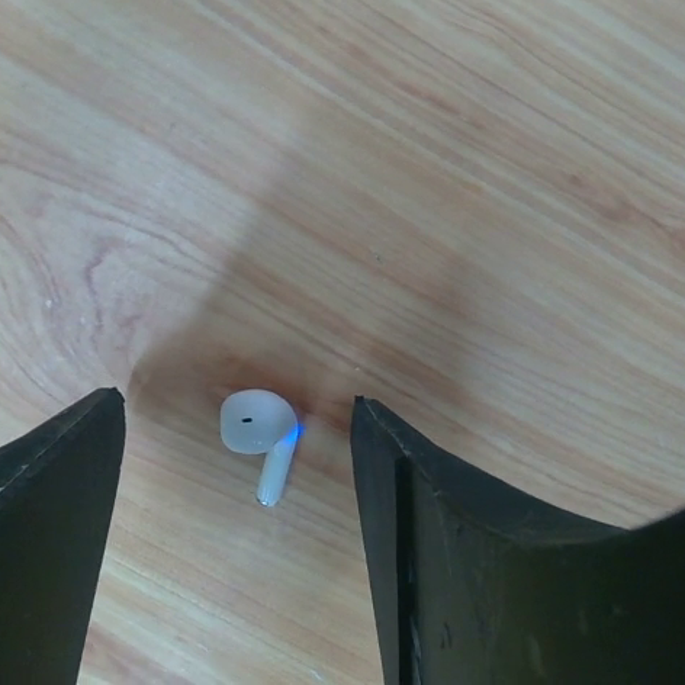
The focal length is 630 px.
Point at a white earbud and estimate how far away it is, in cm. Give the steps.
Location: (259, 424)
Opposite edges: (246, 454), (298, 422)
Apparent size = sqrt((298 - 246)^2 + (454 - 422)^2) = 61 px
Real size: about 1.5 cm
Depth = focal length * real size / apparent size = 630 * 1.5 / 61 = 15.5 cm
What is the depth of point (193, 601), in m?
0.172
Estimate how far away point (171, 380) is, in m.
0.156
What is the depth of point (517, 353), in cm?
14.4
